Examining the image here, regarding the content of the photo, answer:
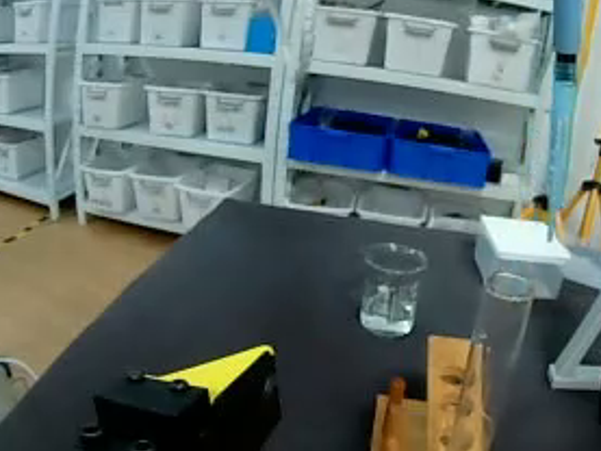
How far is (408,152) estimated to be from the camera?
70.04 inches

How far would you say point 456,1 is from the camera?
1874 mm

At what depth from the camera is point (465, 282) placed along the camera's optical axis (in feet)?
1.919

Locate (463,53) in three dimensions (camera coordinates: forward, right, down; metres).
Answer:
(1.842, 0.694, -0.774)

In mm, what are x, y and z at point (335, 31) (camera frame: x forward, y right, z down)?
(1767, 110, -790)

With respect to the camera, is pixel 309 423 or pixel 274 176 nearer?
pixel 309 423

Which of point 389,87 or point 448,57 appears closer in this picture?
point 448,57

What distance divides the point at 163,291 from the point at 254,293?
0.361 ft

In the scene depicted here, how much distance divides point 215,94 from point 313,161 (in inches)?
21.95

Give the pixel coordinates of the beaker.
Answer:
(391, 289)

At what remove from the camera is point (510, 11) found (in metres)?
1.757

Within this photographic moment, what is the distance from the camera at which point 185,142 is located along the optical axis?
211.8 cm

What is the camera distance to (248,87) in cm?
238.7

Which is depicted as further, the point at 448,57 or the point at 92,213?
the point at 92,213

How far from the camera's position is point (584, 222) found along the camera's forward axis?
180.1cm

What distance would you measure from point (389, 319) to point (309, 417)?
0.491ft

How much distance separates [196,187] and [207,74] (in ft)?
2.340

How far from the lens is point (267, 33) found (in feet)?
6.161
